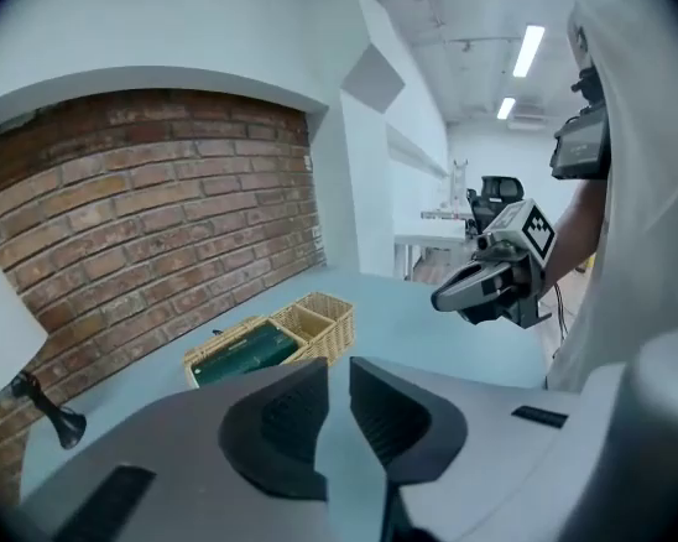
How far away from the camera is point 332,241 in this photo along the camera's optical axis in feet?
2.856

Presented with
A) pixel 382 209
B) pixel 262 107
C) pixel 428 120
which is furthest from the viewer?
pixel 428 120

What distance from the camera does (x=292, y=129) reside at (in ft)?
2.102

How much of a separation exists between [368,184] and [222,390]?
87.2 centimetres

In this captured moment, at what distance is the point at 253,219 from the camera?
589 millimetres

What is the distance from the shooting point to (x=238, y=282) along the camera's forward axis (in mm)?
577

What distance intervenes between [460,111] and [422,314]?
5.361 m

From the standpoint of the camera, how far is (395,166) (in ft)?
5.100

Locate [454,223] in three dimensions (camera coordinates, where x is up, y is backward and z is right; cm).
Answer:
(41.6, -145.6, 101.2)

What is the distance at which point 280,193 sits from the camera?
659 mm

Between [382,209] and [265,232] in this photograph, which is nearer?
[265,232]

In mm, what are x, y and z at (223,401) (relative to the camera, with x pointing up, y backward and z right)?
(-51, -58, -45)

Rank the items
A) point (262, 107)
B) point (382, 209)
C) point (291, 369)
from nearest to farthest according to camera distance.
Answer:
1. point (291, 369)
2. point (262, 107)
3. point (382, 209)

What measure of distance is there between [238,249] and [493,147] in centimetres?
555.4

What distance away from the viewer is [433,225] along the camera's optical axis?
1427mm

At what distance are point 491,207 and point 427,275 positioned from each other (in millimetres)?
1301

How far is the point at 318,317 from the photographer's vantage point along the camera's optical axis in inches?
13.63

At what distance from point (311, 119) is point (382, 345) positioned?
89.4 centimetres

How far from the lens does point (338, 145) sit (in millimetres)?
661

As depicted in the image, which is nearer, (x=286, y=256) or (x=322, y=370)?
(x=322, y=370)

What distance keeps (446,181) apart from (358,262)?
430.1 cm

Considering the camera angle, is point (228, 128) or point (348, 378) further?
point (228, 128)

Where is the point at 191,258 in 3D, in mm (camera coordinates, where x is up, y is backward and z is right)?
(36, -446, -416)
